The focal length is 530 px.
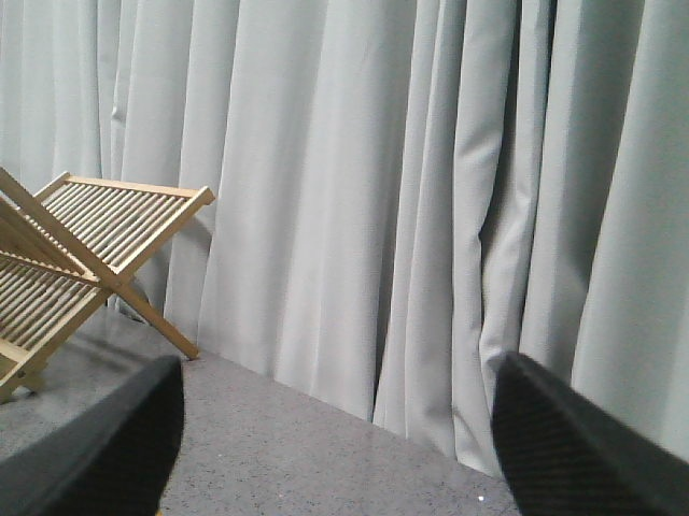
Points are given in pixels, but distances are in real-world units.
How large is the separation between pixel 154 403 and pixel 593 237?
1.618 feet

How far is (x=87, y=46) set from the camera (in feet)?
3.63

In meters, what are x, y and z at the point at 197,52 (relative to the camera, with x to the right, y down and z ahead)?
(-0.246, -0.317, 0.864)

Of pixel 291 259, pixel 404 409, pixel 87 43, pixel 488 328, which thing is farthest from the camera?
pixel 87 43

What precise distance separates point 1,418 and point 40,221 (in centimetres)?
22.3

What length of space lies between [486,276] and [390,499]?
23.6 cm

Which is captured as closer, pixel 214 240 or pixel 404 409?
pixel 404 409

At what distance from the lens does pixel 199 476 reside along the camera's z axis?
50.9 centimetres

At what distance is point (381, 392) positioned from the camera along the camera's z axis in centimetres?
66.7

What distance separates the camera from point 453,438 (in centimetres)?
60.5

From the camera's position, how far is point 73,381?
70.9cm

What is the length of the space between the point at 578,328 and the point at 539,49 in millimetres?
272

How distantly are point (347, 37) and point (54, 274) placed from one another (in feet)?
1.75

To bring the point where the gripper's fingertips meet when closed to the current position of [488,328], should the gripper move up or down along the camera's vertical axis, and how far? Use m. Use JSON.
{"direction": "down", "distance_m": 0.052}

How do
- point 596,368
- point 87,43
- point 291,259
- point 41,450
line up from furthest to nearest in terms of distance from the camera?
point 87,43 → point 291,259 → point 596,368 → point 41,450

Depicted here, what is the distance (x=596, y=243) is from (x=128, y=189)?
2.558 feet

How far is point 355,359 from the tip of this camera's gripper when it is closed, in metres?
0.58

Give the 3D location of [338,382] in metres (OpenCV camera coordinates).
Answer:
(-0.013, 0.181, 0.704)

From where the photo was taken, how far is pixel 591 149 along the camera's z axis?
0.50m

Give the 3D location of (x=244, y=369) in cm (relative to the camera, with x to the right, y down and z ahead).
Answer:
(-16.0, 19.1, 81.9)

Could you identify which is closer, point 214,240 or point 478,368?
point 478,368

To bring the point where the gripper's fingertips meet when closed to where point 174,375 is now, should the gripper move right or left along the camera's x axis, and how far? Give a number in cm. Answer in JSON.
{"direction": "left", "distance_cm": 3.5}

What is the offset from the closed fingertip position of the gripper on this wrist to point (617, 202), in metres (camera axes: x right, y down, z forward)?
(0.238, -0.071, 0.354)

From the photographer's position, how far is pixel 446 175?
58.5cm

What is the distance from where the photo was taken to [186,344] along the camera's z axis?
823 mm

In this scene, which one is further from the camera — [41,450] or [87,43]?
[87,43]

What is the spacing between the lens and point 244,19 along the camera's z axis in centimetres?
78.7
